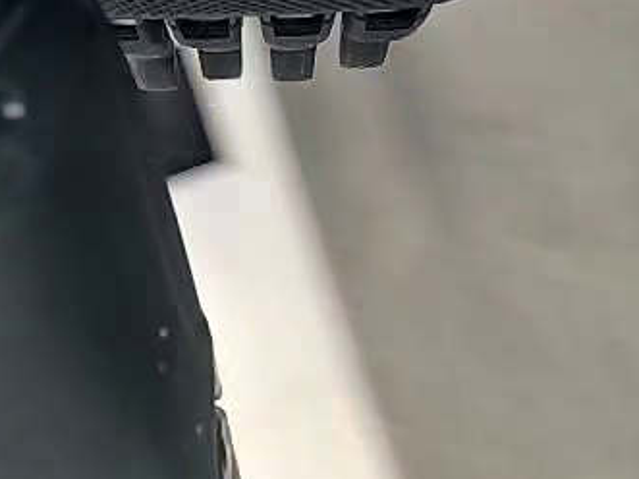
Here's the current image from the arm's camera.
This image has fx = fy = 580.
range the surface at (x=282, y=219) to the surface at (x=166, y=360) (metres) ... 0.965
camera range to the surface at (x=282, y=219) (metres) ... 1.029
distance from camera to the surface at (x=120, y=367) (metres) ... 0.060
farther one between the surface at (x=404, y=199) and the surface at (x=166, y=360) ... surface at (x=404, y=199)
